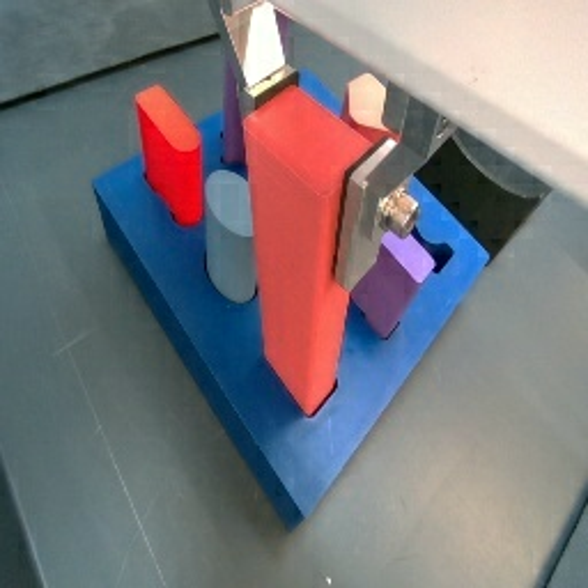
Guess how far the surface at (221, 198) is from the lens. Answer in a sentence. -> The surface at (221, 198) is at a depth of 20.9 centimetres.
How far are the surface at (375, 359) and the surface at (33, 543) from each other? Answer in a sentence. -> Measured point to point, the surface at (375, 359) and the surface at (33, 543) are 22.3 centimetres apart.
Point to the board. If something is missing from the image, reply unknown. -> (230, 380)
